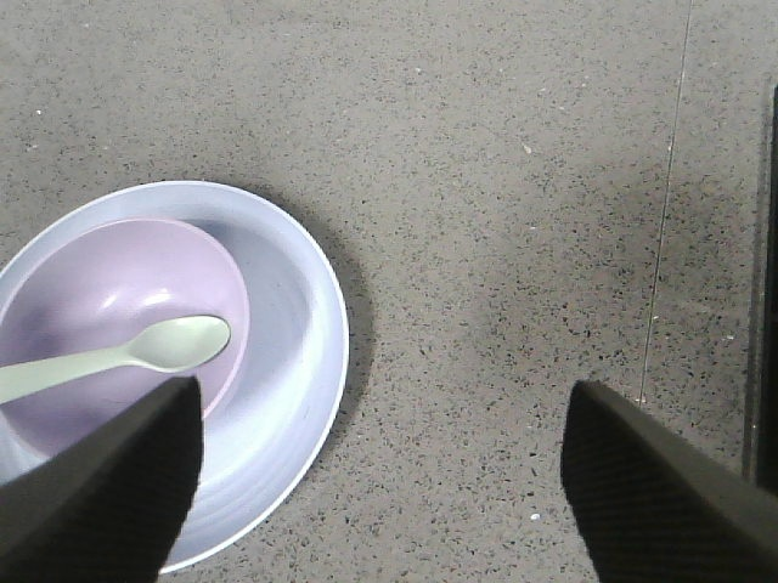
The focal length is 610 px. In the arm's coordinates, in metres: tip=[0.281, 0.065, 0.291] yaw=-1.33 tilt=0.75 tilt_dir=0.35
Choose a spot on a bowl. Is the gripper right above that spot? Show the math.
Bowl: at (125, 276)
Where the gripper would land: (422, 474)
Error right in the image: about -0.172 m
Error up in the image: about 0.110 m
Image right, in the arm's axes = (cos(yaw), sin(yaw)) = (cos(-1.33), sin(-1.33)) = (0.238, -0.971)
Image up, in the arm's axes = (-sin(yaw), cos(yaw)) = (0.971, 0.238)
Move = error right * image right + error up * image up = -0.172 * (0.238, -0.971) + 0.110 * (0.971, 0.238) = (0.066, 0.193) m
New position = tip + move = (0.281, 0.065) + (0.066, 0.193) = (0.347, 0.258) m
Distance to move = sqrt(0.066^2 + 0.193^2) = 0.204 m
Lined up (within 0.02 m)? 0.204 >= 0.02, so no
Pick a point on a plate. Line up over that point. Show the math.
Plate: at (269, 428)
Where the gripper would land: (422, 474)
Error right in the image: about -0.083 m
Error up in the image: about 0.023 m
Image right, in the arm's axes = (cos(yaw), sin(yaw)) = (cos(-1.33), sin(-1.33)) = (0.238, -0.971)
Image up, in the arm's axes = (-sin(yaw), cos(yaw)) = (0.971, 0.238)
Move = error right * image right + error up * image up = -0.083 * (0.238, -0.971) + 0.023 * (0.971, 0.238) = (0.003, 0.086) m
New position = tip + move = (0.281, 0.065) + (0.003, 0.086) = (0.284, 0.151) m
Distance to move = sqrt(0.003^2 + 0.086^2) = 0.086 m
Already lined up (within 0.02 m)? 0.086 >= 0.02, so no
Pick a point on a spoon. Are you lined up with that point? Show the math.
Spoon: at (176, 345)
Where the gripper would land: (422, 474)
Error right in the image: about -0.136 m
Error up in the image: about 0.067 m
Image right, in the arm's axes = (cos(yaw), sin(yaw)) = (cos(-1.33), sin(-1.33)) = (0.238, -0.971)
Image up, in the arm's axes = (-sin(yaw), cos(yaw)) = (0.971, 0.238)
Move = error right * image right + error up * image up = -0.136 * (0.238, -0.971) + 0.067 * (0.971, 0.238) = (0.033, 0.148) m
New position = tip + move = (0.281, 0.065) + (0.033, 0.148) = (0.314, 0.213) m
Distance to move = sqrt(0.033^2 + 0.148^2) = 0.152 m
Lined up (within 0.02 m)? 0.152 >= 0.02, so no
